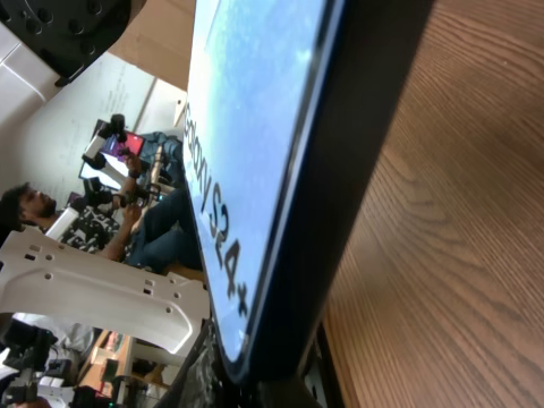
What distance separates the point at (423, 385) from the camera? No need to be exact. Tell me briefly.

From the lens, the point at (423, 385) is about 33 centimeters away.

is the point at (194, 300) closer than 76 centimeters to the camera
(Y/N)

Y

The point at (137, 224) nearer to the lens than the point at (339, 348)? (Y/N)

N

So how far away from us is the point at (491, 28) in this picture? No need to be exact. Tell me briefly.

The point at (491, 28) is at a depth of 42 centimeters.

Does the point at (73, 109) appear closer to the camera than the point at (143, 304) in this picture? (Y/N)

N

